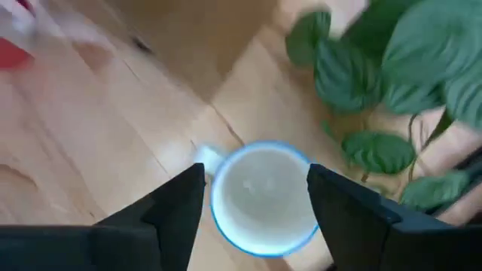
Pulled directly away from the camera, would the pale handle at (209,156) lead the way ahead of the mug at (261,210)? yes
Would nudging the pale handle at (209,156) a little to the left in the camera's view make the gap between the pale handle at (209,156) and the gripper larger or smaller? larger
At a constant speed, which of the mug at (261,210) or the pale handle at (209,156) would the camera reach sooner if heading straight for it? the mug
